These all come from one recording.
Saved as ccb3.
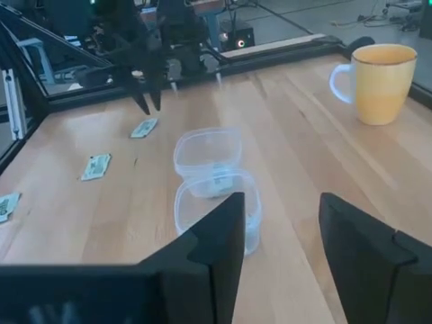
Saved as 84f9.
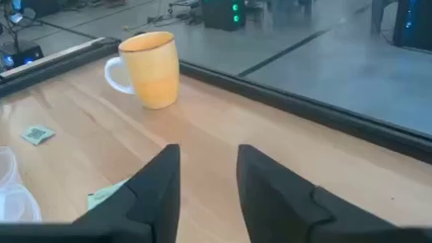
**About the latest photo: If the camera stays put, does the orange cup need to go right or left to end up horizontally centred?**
right

